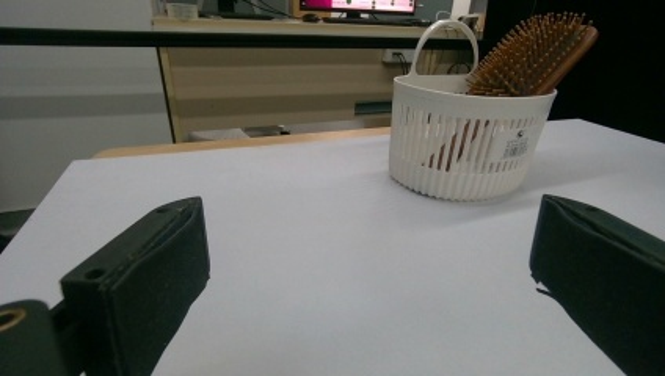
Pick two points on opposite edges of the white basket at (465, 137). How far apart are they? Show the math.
Real size ~ 14.1 cm
Opposite edges: (394, 90), (536, 144)
Apparent size = sqrt((536 - 394)**2 + (144 - 90)**2) = 152 px
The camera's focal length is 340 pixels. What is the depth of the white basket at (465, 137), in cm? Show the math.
Depth = focal length * real size / apparent size = 340 * 14.1 / 152 = 31.5 cm
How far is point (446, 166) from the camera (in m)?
0.310
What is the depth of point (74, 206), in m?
0.291
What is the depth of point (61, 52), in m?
1.095
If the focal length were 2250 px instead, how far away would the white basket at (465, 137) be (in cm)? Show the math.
Depth = focal length * real size / apparent size = 2250 * 14.1 / 152 = 208.7 cm
